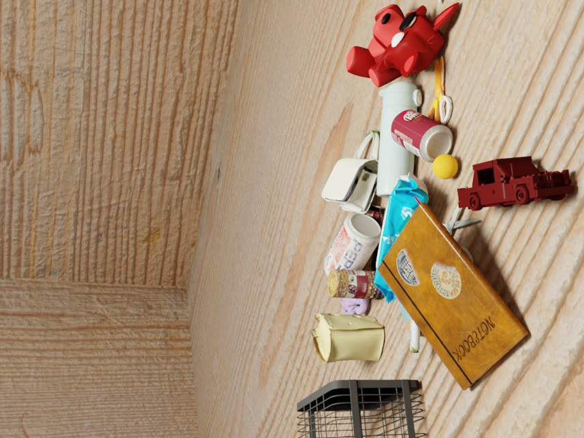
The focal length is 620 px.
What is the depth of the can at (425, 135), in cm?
104.4
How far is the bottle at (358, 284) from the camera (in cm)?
120.8
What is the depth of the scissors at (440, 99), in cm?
105.5
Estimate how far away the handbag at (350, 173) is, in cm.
130.0
